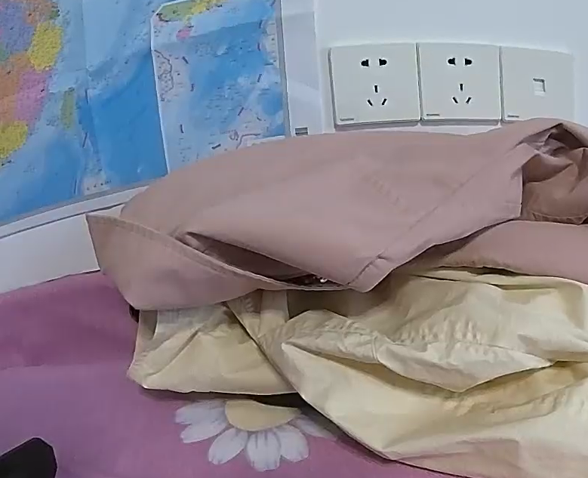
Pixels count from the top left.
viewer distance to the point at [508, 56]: 16.4 inches
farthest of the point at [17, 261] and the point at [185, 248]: the point at [17, 261]
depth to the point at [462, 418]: 9.3 inches
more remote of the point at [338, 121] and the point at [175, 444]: the point at [338, 121]
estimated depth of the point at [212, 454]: 11.1 inches
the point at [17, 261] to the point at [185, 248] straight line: 15.0 inches
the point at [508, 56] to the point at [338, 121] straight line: 7.3 inches
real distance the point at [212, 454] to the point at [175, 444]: 1.3 inches
